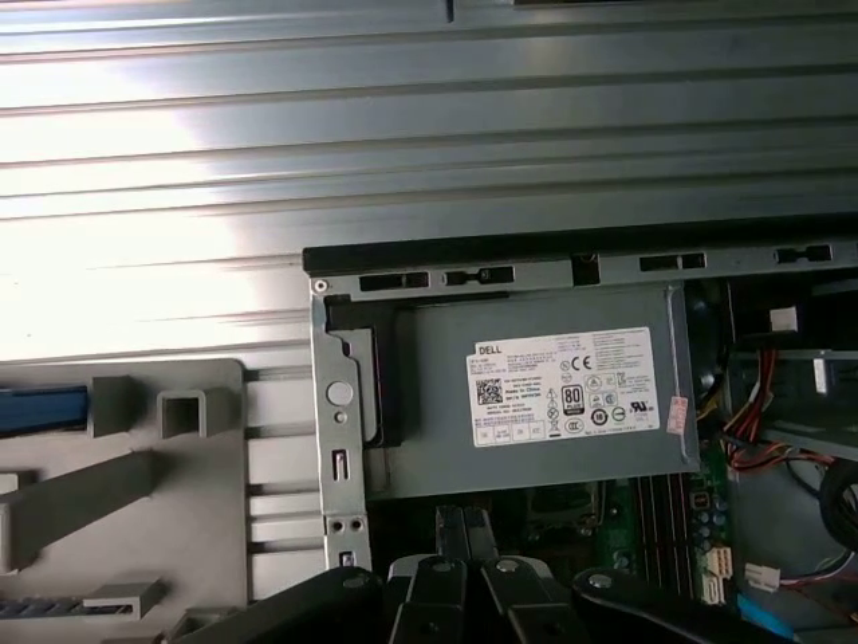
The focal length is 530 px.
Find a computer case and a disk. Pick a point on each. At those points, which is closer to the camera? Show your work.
Computer case: at (329, 401), depth ≈ 20.0 cm
Disk: at (42, 404), depth ≈ 28.7 cm
Comparison: 20.0 < 28.7
Answer: computer case
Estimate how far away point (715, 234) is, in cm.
21.2
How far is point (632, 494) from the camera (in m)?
0.353
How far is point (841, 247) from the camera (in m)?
0.214
